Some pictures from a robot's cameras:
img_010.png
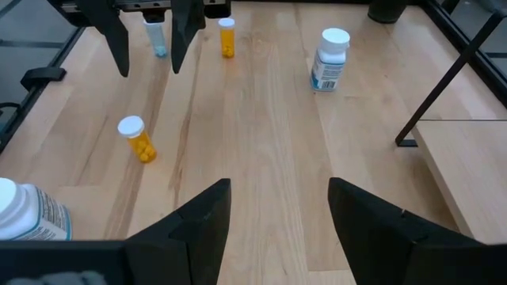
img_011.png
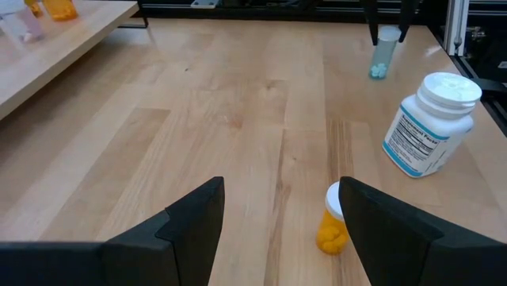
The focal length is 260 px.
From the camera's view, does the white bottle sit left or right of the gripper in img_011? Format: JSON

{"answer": "right"}

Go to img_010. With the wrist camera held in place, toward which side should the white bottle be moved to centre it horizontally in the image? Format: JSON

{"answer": "left"}

